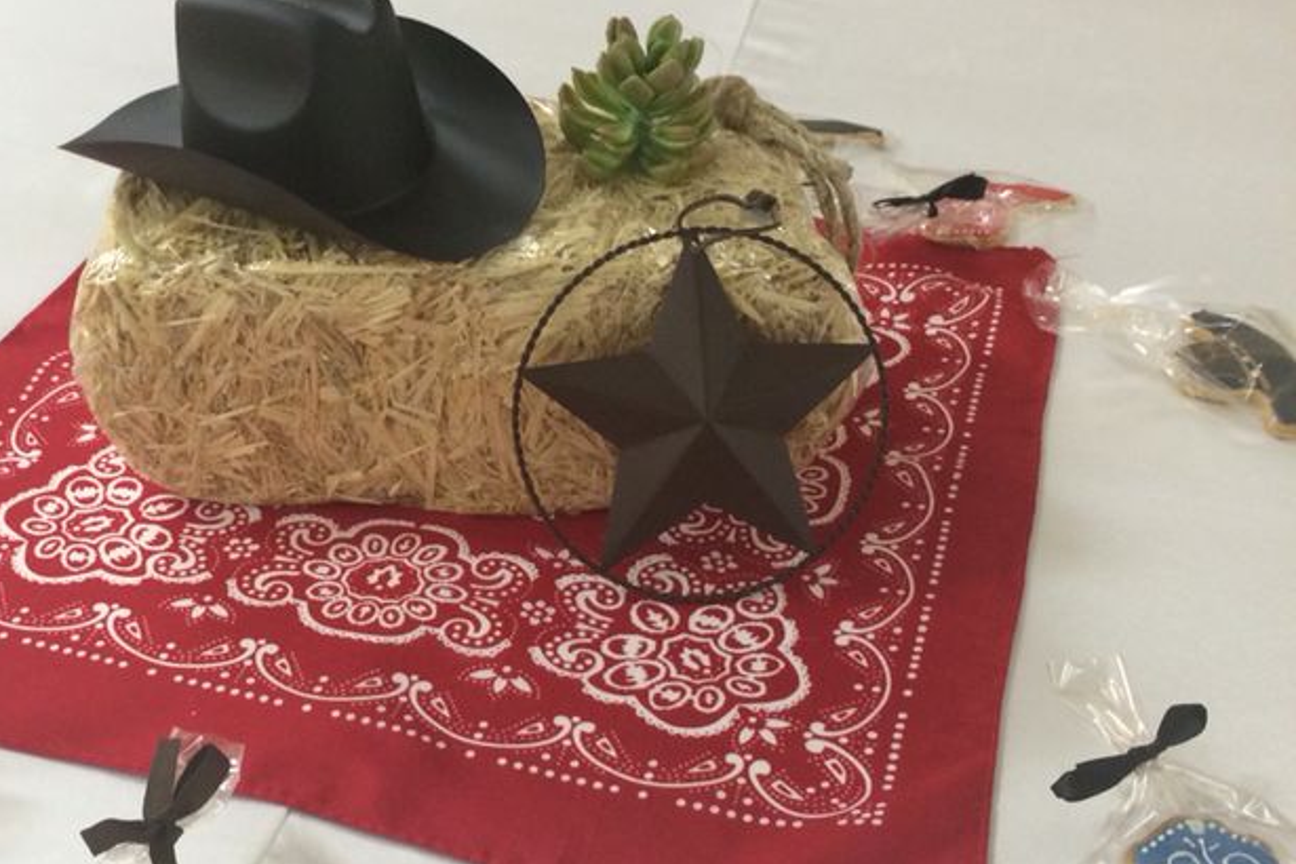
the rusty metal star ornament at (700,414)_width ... 0.141 m.
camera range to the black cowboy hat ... 1.024 m.
